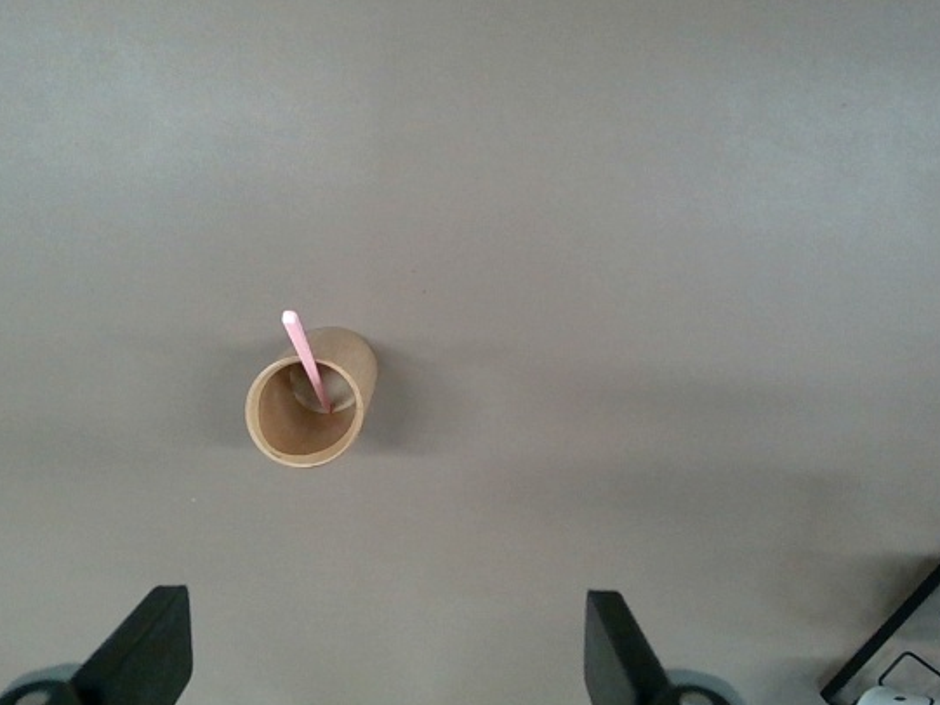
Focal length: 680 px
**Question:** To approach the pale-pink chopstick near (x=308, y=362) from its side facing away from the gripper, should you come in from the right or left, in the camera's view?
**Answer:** left

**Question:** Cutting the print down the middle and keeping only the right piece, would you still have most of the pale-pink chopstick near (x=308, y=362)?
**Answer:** no

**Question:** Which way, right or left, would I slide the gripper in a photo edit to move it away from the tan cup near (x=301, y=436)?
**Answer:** right

